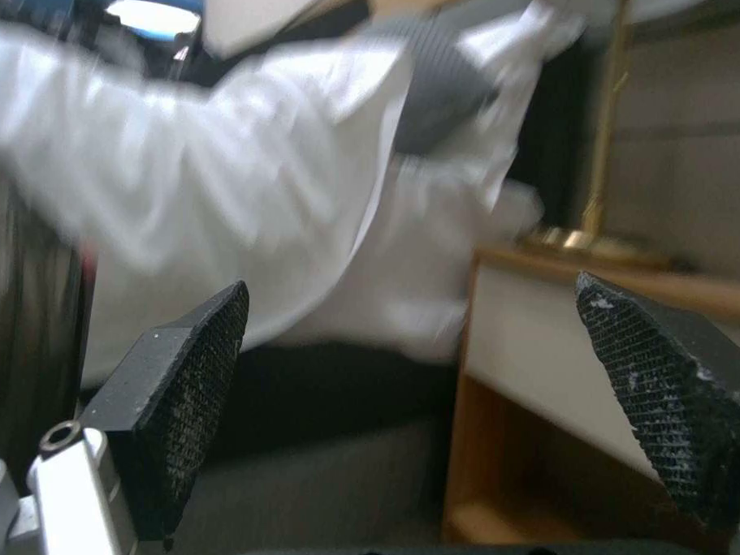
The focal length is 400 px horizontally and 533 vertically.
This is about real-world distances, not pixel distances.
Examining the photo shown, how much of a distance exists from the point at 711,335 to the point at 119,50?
35.10 inches

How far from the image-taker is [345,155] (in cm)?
41.9

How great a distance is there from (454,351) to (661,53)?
598 mm

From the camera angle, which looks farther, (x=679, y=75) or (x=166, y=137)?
(x=679, y=75)

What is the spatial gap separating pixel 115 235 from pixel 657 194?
89.5 cm

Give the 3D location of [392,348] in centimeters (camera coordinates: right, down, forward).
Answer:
(3.6, 8.4, 62.4)

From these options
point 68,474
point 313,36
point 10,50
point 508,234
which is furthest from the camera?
point 508,234

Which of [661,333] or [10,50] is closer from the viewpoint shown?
[661,333]

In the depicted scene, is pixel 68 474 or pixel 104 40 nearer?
pixel 68 474

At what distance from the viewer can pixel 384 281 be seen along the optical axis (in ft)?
1.98

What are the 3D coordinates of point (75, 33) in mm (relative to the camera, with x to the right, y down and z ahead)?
(-533, -331, 717)

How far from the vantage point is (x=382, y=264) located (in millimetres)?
596

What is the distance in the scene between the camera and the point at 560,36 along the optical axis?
771 millimetres

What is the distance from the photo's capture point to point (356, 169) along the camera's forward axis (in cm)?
41.9

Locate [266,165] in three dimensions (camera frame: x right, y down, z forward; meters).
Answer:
(-0.112, -0.091, 0.429)

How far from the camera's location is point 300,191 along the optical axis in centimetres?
43.7

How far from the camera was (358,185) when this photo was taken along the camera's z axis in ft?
1.38

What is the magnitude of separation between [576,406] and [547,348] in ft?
0.22

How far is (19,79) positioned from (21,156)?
53 mm

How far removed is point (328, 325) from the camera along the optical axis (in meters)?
0.56

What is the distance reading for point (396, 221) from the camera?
596 mm

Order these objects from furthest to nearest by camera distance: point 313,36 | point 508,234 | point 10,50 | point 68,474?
point 508,234 > point 313,36 > point 10,50 > point 68,474

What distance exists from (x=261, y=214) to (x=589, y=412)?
1.470 feet
